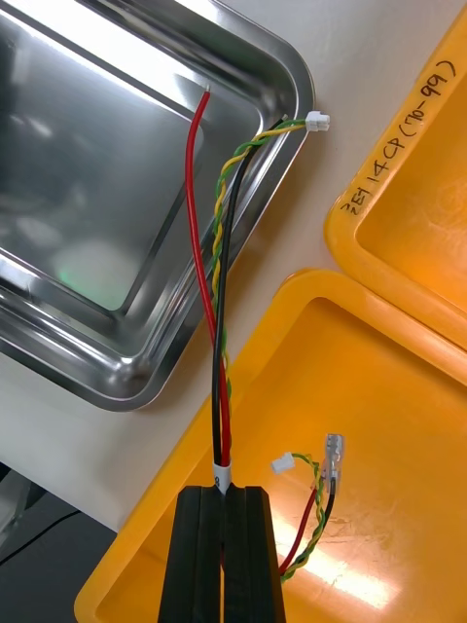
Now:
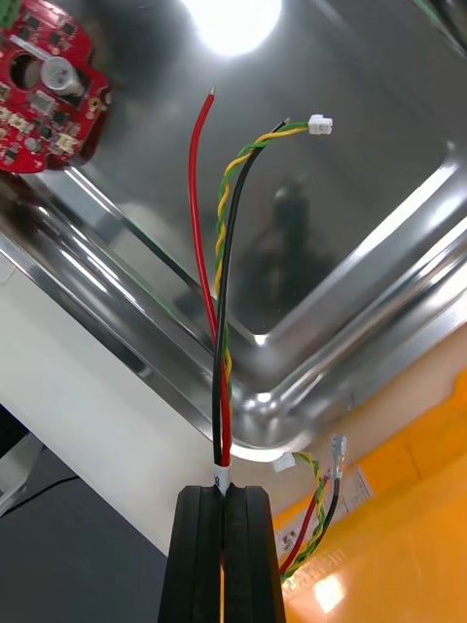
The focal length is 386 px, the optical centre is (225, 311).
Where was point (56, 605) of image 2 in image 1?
out of view
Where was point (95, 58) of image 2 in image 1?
out of view
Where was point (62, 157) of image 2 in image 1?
out of view
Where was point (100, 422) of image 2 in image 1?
[18, 417]
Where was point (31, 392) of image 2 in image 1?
out of view
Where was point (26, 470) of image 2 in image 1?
[14, 504]
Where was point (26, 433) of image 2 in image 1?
[9, 471]
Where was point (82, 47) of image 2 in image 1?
out of view
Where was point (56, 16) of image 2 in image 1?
out of view
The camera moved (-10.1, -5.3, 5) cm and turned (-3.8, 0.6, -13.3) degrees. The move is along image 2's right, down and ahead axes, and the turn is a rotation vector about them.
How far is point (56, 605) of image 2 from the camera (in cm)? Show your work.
Match in image 1: out of view, so can't triangulate
Depth ≈ 129.9 cm
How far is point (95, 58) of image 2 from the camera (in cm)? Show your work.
Match in image 1: out of view, so can't triangulate
Depth ≈ 20.6 cm
